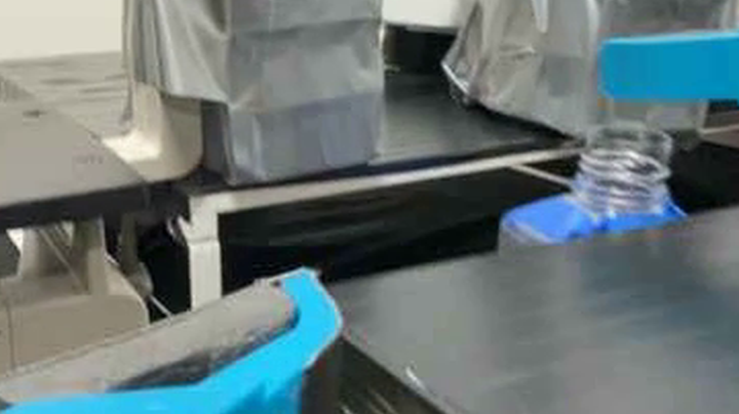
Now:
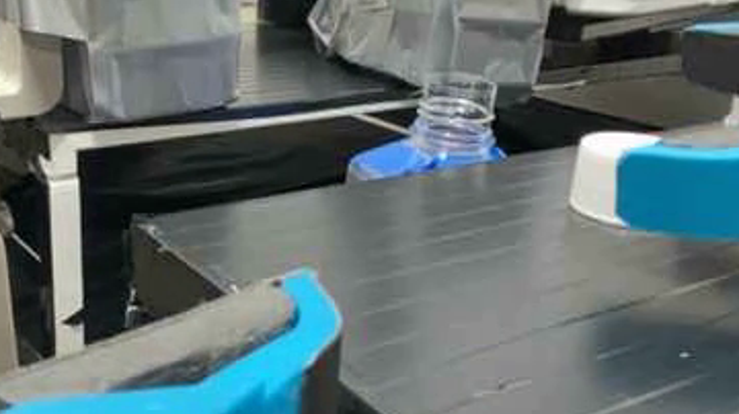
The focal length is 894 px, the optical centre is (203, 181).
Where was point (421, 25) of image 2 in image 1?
[574, 70]
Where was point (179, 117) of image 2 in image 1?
[320, 176]
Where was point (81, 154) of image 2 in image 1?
[221, 217]
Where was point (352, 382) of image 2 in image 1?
out of view
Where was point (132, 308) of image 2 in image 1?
hidden
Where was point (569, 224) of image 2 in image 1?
out of view
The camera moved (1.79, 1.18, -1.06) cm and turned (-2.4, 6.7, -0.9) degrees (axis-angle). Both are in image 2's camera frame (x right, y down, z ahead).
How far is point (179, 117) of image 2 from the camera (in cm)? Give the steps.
In image 1: (320, 176)
Lens distortion: small
Without the rotation = (320, 176) rotated by (2.4, -6.7, 0.9) degrees = (215, 140)
Disparity in x = 215 - 179 = 36 px
Pixels from centre = 215 - 203 = 12 px
Depth = (focal length * move right - pixels from centre * move ahead) / disparity = (894 * 1.79 - 12 * (-1.06)) / 36 = (1600.26 - (-12.72)) / 36 = 1612.98 / 36 = 44.8 cm
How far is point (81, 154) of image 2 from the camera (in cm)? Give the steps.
In image 1: (221, 217)
Lens distortion: small
Without the rotation = (221, 217) rotated by (2.4, -6.7, 0.9) degrees = (116, 179)
Disparity in x = 116 - 81 = 35 px
Pixels from centre = 116 - 203 = -87 px
Depth = (focal length * move right - pixels from centre * move ahead) / disparity = (894 * 1.79 - (-87) * (-1.06)) / 35 = (1600.26 - 92.22) / 35 = 1508.04 / 35 = 43.1 cm
